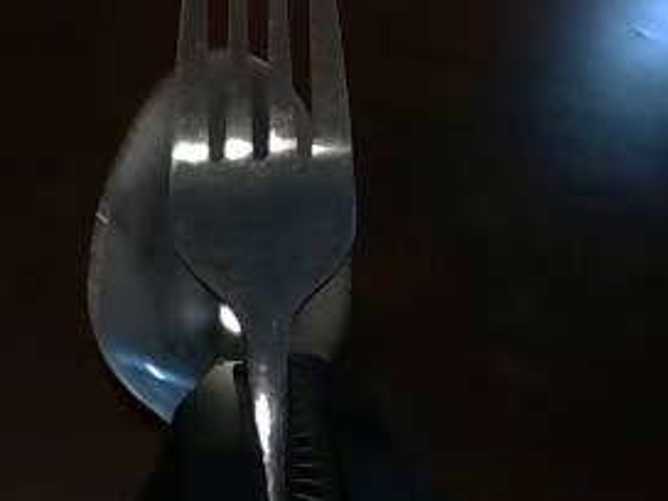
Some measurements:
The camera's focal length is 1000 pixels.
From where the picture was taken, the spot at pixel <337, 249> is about 11.0 centimeters away.
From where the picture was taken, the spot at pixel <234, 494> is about 8.5 centimeters away.
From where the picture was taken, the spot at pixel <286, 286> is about 11.0 centimeters away.
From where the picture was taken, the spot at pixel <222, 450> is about 9.1 centimeters away.
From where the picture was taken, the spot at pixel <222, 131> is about 12.8 centimeters away.
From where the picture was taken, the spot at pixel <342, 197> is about 11.5 centimeters away.
